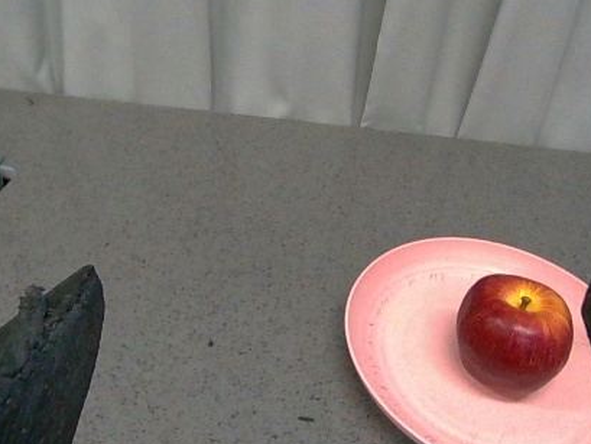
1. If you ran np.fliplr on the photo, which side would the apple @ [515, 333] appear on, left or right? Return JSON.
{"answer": "left"}
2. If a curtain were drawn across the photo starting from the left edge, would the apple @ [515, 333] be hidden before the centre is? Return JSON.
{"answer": "no"}
